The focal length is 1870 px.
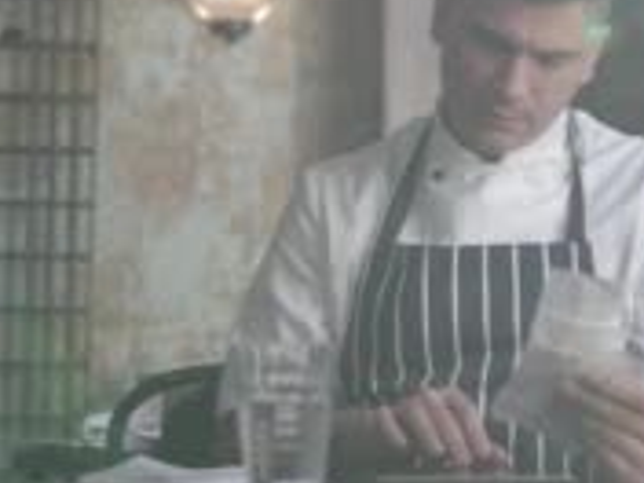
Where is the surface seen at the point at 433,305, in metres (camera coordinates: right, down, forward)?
(0.21, 0.12, 3.46)

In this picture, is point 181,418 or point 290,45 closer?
point 181,418

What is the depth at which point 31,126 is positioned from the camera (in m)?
6.13

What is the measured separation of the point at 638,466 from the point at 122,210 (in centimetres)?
385

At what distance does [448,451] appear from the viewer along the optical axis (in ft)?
8.47

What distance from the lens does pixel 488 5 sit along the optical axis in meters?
3.41

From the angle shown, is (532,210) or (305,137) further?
(305,137)

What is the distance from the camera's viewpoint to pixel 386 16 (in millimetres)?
6181

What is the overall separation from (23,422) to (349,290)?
2.75m

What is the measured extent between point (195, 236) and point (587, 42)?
3007 mm

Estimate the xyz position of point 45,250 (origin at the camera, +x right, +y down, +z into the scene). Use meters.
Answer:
(-0.89, 0.03, 6.09)

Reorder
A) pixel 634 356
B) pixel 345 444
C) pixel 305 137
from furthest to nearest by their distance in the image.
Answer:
1. pixel 305 137
2. pixel 634 356
3. pixel 345 444

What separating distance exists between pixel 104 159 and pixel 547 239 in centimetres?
286

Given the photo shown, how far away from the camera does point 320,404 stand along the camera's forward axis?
2361 millimetres

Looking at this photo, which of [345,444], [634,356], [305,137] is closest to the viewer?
[345,444]

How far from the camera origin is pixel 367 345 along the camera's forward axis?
138 inches

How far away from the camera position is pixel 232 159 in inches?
247

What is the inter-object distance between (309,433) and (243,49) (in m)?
4.05

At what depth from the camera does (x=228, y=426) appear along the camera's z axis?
308 centimetres

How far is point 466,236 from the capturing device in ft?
11.7

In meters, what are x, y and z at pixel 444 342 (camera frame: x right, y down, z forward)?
(0.23, 0.18, 3.44)

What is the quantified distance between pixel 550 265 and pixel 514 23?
467mm
